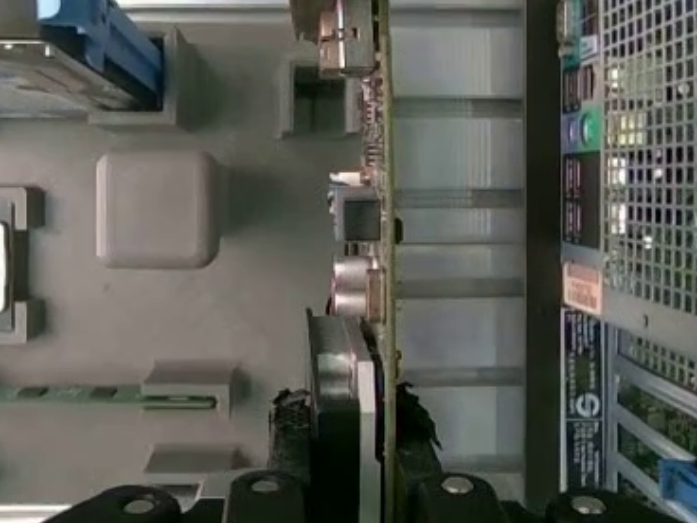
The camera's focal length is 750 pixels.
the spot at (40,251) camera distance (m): 0.314
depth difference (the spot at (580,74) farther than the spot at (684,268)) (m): 0.070
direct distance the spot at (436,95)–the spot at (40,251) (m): 0.184
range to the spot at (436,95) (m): 0.327
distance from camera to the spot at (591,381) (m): 0.325
